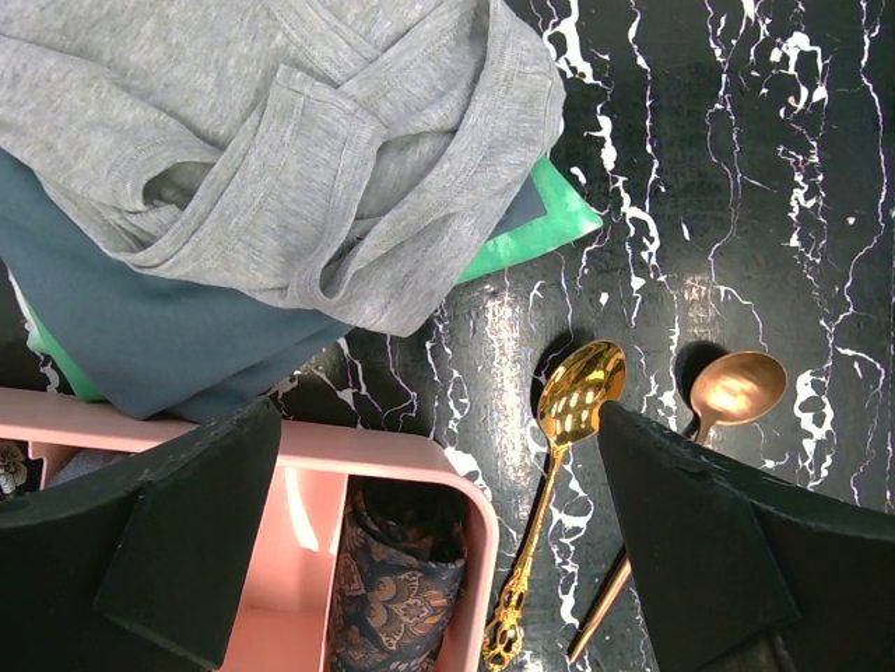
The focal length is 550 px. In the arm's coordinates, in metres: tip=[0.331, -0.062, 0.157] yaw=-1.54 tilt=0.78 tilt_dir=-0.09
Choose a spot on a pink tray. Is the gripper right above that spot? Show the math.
Pink tray: pixel (281, 622)
Spot straight below the gripper: (412, 352)
Error right in the picture ≈ -0.070 m
Error up in the picture ≈ -0.146 m
Picture right, in the arm's axes = (cos(yaw), sin(yaw)) = (cos(-1.54), sin(-1.54)) = (0.031, -1.000)
Picture up, in the arm's axes = (-sin(yaw), cos(yaw)) = (1.000, 0.031)
Move = error right · picture right + error up · picture up = -0.070 · (0.031, -1.000) + (-0.146) · (1.000, 0.031) = (-0.148, 0.065) m
New position = tip + move = (0.331, -0.062) + (-0.148, 0.065) = (0.183, 0.003) m
Distance to move = √((-0.148)² + 0.065²) = 0.162 m
Lined up (within 0.02 m)? 0.162 ≥ 0.02, so no
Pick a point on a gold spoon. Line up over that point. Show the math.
Gold spoon: pixel (589, 378)
Spot straight below the gripper: (412, 352)
Error right in the picture ≈ 0.087 m
Error up in the picture ≈ -0.009 m
Picture right, in the arm's axes = (cos(yaw), sin(yaw)) = (cos(-1.54), sin(-1.54)) = (0.031, -1.000)
Picture up, in the arm's axes = (-sin(yaw), cos(yaw)) = (1.000, 0.031)
Move = error right · picture right + error up · picture up = 0.087 · (0.031, -1.000) + (-0.009) · (1.000, 0.031) = (-0.006, -0.087) m
New position = tip + move = (0.331, -0.062) + (-0.006, -0.087) = (0.325, -0.149) m
Distance to move = √((-0.006)² + (-0.087)²) = 0.087 m
Already lined up (within 0.02 m)? 0.087 ≥ 0.02, so no
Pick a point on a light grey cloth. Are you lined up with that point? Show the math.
Light grey cloth: pixel (322, 154)
Spot straight below the gripper: (412, 352)
Error right in the picture ≈ -0.041 m
Error up in the picture ≈ 0.088 m
Picture right, in the arm's axes = (cos(yaw), sin(yaw)) = (cos(-1.54), sin(-1.54)) = (0.031, -1.000)
Picture up, in the arm's axes = (-sin(yaw), cos(yaw)) = (1.000, 0.031)
Move = error right · picture right + error up · picture up = -0.041 · (0.031, -1.000) + 0.088 · (1.000, 0.031) = (0.087, 0.044) m
New position = tip + move = (0.331, -0.062) + (0.087, 0.044) = (0.418, -0.018) m
Distance to move = √(0.087² + 0.044²) = 0.097 m
Lined up (within 0.02 m)? 0.097 ≥ 0.02, so no
